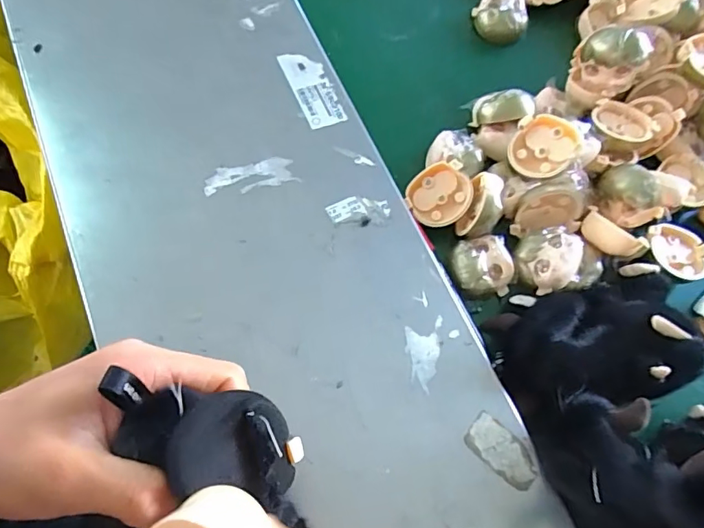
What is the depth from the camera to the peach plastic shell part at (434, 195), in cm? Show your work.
Opposite edges: (404, 195), (473, 195)
Physical span parallel to the image plane ≈ 5.5 cm
Span in pixels = 473 - 404 = 69 px
Focal length ≈ 500 px
Distance from the camera = focal length * physical span / span in pixels = 500 * 5.5 / 69 = 39.9 cm
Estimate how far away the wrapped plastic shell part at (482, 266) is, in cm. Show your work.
Opposite edges: (449, 266), (514, 266)
Physical span parallel to the image plane ≈ 5.0 cm
Span in pixels = 514 - 449 = 65 px
Distance from the camera = focal length * physical span / span in pixels = 500 * 5.0 / 65 = 38.5 cm
